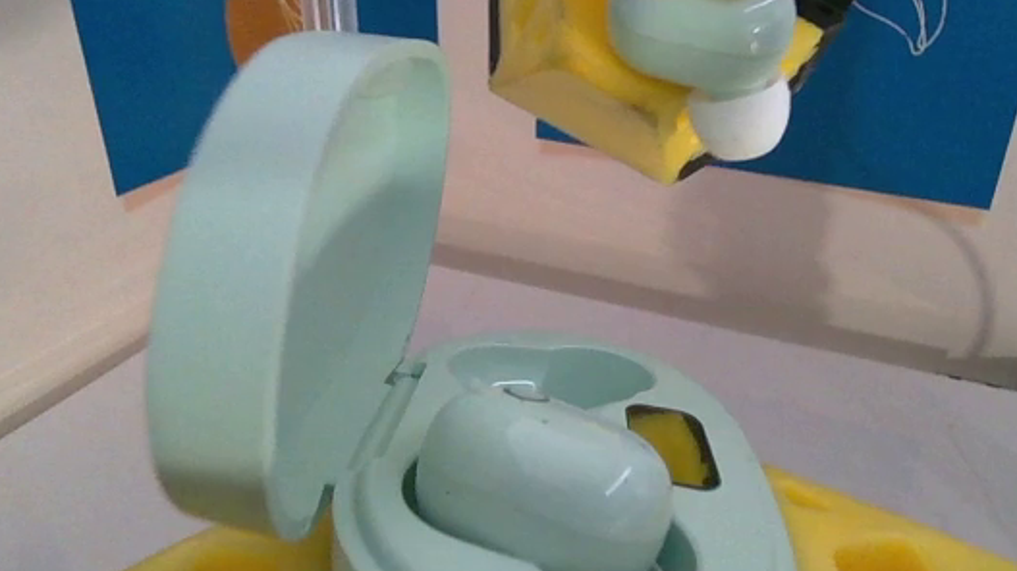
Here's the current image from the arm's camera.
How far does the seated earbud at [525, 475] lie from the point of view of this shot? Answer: Close to 60 mm.
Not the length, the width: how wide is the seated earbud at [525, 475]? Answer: Best guess: 13 mm.
